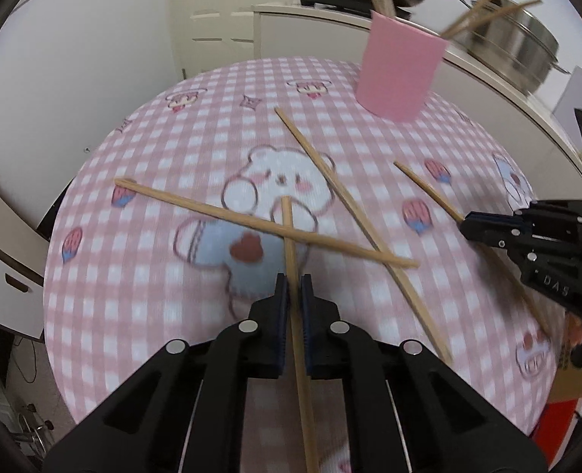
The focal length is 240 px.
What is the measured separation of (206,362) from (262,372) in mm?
19

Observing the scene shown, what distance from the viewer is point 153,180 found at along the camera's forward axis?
0.161 metres

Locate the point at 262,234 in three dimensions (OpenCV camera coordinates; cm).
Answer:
(-1.7, -0.1, 14.4)

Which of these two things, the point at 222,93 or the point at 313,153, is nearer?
the point at 313,153

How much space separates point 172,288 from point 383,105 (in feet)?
0.806

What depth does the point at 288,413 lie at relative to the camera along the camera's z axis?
96 mm

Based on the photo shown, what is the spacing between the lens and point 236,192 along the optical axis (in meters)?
0.158

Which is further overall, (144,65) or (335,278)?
(144,65)

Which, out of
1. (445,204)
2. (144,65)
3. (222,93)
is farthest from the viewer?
(144,65)

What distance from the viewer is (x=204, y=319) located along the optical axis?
118 millimetres

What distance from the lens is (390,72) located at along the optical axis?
0.555ft

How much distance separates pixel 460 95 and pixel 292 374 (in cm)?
53.4

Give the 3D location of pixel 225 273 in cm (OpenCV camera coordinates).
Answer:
(-3.7, 2.2, 13.1)

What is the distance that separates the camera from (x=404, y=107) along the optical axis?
19.6cm

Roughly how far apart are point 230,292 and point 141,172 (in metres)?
0.131

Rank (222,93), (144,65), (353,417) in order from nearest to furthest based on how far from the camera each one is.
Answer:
(353,417) → (222,93) → (144,65)

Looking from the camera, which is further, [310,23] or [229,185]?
[310,23]

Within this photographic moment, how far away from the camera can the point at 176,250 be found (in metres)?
0.136

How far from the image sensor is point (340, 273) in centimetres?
13.4

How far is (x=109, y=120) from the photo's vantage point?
97.7 centimetres

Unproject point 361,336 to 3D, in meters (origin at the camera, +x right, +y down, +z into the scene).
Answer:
(0.024, 0.035, 0.074)

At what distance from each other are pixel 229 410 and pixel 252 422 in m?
0.071

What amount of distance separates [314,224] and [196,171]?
99mm
